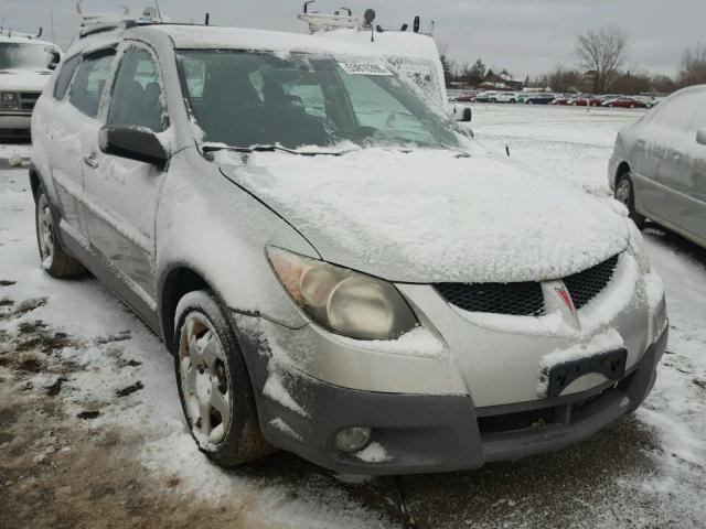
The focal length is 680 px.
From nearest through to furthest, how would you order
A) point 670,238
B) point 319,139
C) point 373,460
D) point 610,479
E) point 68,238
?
point 373,460, point 610,479, point 319,139, point 68,238, point 670,238

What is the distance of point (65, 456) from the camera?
258 centimetres

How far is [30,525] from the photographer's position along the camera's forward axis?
7.23 feet

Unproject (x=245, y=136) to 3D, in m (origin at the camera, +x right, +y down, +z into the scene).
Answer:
(-0.46, -0.55, 2.94)

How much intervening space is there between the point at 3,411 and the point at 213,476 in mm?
1073

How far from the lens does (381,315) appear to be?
2033mm

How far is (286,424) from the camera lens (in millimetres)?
2125

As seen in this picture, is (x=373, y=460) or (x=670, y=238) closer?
(x=373, y=460)

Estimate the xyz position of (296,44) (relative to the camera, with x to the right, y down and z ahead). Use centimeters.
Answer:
(-30, -115, 358)

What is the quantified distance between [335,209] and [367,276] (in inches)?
14.0

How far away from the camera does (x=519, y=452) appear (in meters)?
2.12

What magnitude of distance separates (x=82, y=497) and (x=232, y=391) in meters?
0.65

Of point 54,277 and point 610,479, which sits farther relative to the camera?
point 54,277

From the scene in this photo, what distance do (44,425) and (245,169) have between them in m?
1.34

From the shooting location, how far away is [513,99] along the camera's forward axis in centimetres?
6306

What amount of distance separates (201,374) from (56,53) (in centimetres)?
1300

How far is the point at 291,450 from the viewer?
7.09 feet

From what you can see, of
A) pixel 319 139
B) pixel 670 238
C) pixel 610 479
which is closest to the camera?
pixel 610 479

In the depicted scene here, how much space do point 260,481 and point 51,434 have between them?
92 cm

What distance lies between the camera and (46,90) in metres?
4.68

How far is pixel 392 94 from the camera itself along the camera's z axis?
3758 millimetres

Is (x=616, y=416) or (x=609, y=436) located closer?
(x=616, y=416)

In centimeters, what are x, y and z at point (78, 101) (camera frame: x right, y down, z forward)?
(-161, -95, 401)
